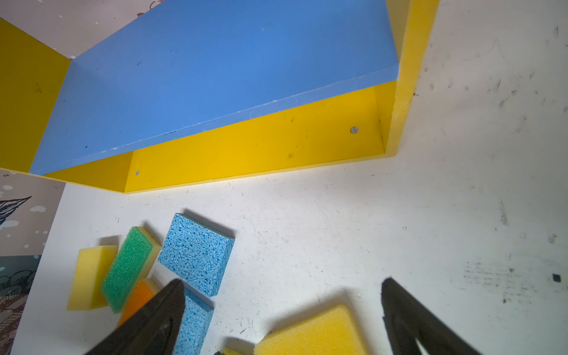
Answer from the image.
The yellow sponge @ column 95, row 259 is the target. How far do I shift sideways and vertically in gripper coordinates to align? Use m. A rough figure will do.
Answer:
0.34 left; 0.21 down
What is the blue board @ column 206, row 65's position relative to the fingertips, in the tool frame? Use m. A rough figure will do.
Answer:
0.07 left; 0.09 up; 0.15 forward
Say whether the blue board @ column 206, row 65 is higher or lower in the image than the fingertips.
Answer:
Higher
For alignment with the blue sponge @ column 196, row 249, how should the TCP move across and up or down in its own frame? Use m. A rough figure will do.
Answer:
0.13 left; 0.14 down
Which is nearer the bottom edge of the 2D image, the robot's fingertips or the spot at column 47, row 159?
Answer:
The robot's fingertips
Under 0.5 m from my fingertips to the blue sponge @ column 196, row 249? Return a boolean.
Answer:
True
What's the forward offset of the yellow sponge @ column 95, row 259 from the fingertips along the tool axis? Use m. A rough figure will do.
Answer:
0.20
